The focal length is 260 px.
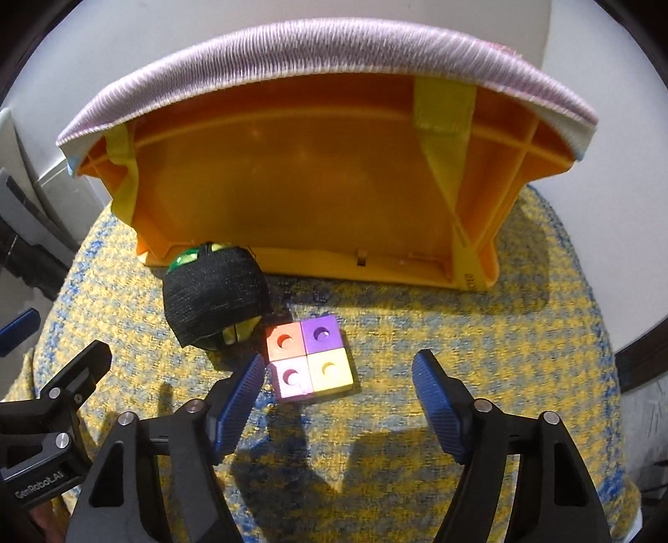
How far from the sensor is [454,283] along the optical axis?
153mm

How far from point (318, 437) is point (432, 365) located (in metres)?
0.072

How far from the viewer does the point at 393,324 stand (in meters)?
0.151

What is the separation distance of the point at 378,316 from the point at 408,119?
0.112m

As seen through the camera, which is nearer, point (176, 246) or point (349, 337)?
point (349, 337)

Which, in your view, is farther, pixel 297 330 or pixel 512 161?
pixel 297 330

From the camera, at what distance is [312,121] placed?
8.2cm

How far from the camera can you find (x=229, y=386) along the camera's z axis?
0.083 metres

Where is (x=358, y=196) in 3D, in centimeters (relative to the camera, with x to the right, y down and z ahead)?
(1.1, -4.5, 12.2)

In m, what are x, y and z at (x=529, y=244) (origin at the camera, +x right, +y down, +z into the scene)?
(0.175, -0.039, 0.183)

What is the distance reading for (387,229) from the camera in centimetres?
14.2

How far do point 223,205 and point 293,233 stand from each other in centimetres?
4.7

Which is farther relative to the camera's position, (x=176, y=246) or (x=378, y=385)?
(x=176, y=246)

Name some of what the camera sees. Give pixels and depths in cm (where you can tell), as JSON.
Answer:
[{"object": "pink cushion", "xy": [317, 54]}, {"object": "orange plastic bin", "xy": [300, 184], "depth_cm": 11.9}, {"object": "green cap", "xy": [215, 298], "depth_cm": 10.6}]

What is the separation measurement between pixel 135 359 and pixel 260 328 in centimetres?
10.1

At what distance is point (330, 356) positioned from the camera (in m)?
0.127

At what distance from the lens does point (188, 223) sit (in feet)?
0.495

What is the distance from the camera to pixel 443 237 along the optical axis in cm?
13.7
